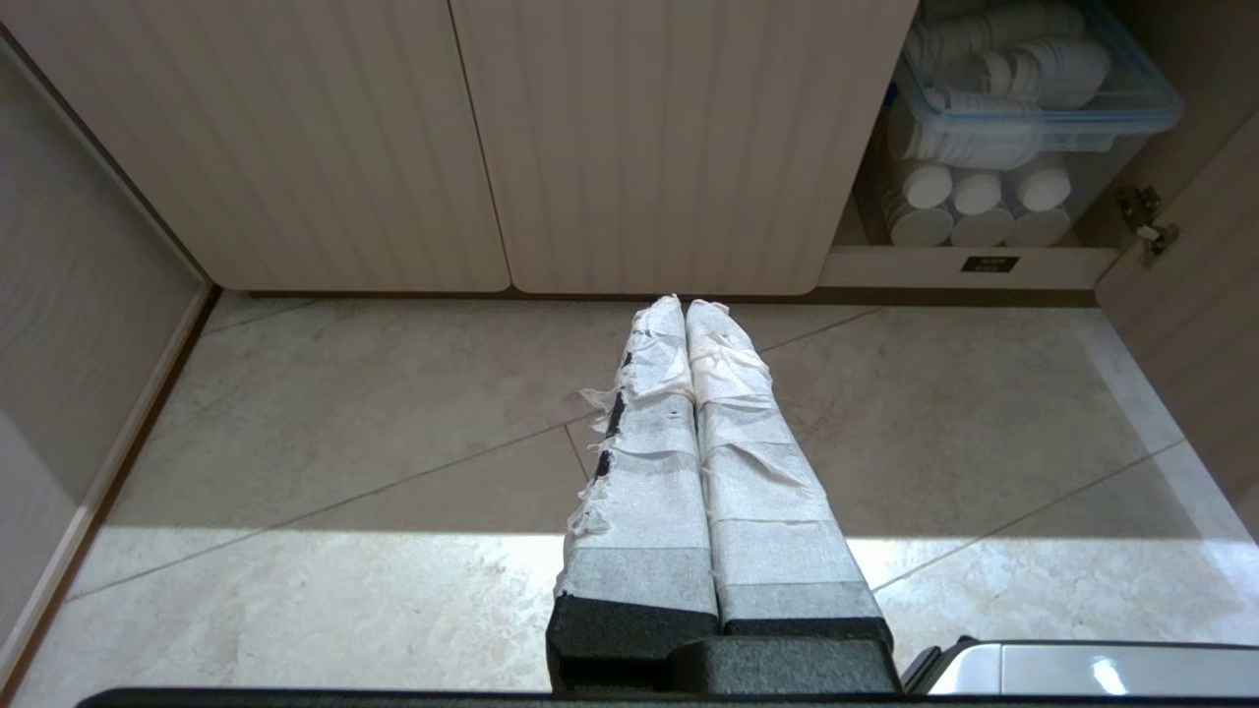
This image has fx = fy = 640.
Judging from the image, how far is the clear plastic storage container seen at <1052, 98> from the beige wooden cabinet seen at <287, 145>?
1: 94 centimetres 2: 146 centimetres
1: 94 centimetres

